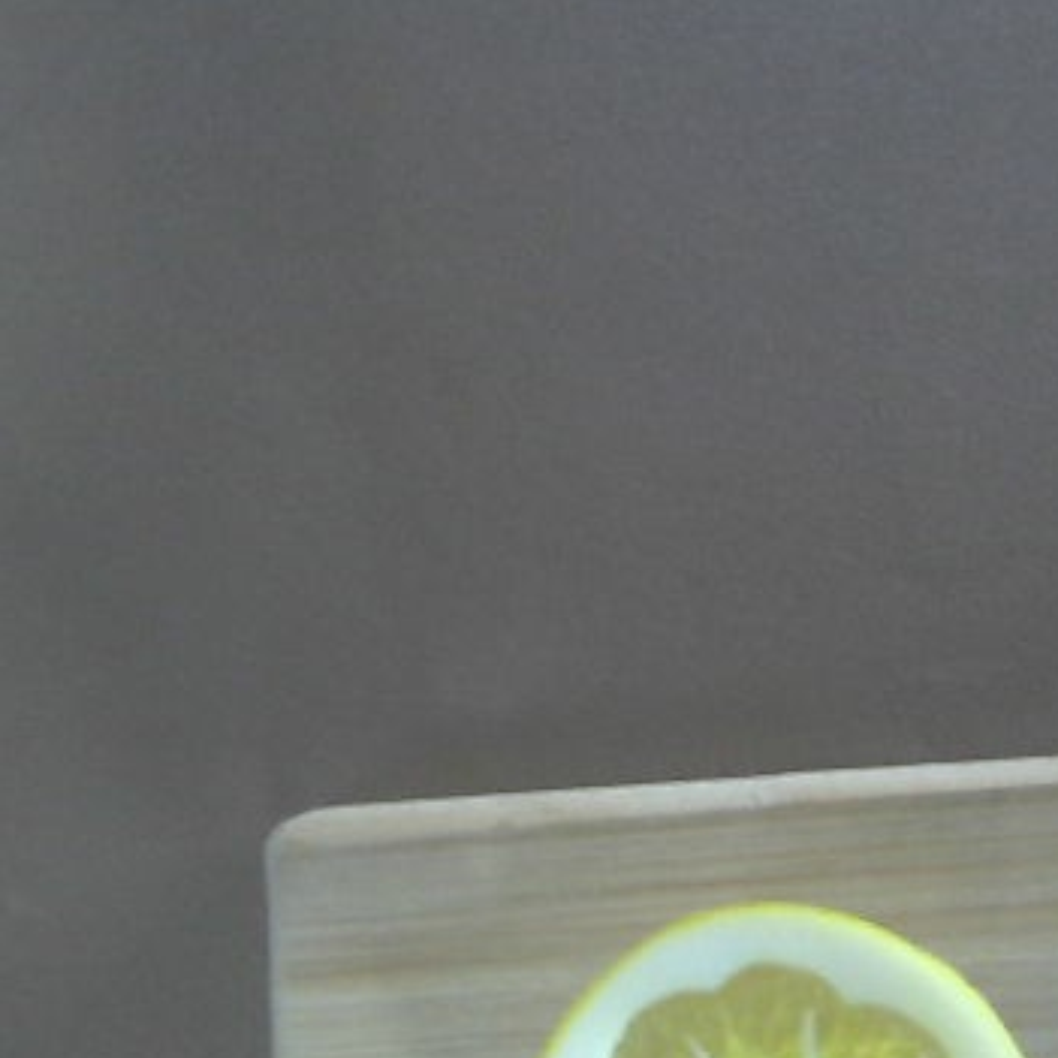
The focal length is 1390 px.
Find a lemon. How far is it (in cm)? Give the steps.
Pixel: (736, 993)
Endpoints: (553, 1038), (1011, 1038)
Size in the image = 1011 − 553 = 458 px
True size ≈ 4.5 cm
Depth = focal length × true size ÷ size in the image = 1390 × 4.5 ÷ 458 = 13.7 cm
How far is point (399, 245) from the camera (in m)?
0.210
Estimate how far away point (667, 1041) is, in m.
0.139
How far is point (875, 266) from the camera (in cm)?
20.2
